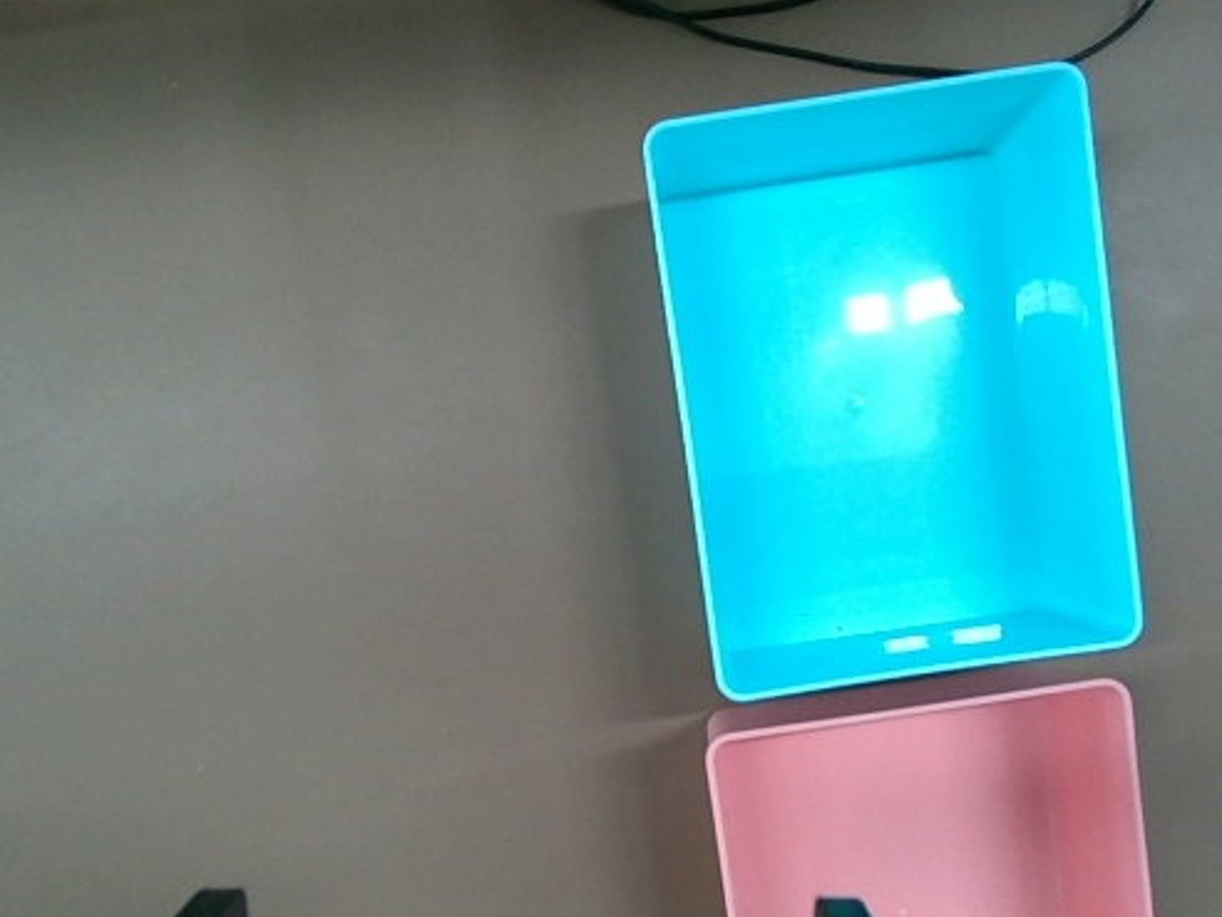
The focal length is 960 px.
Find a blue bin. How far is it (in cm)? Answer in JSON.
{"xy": [885, 289], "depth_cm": 62.4}
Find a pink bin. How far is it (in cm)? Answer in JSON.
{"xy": [979, 818], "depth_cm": 63.8}
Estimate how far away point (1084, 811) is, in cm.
59.9
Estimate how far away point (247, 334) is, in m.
0.628
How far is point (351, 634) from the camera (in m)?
0.639
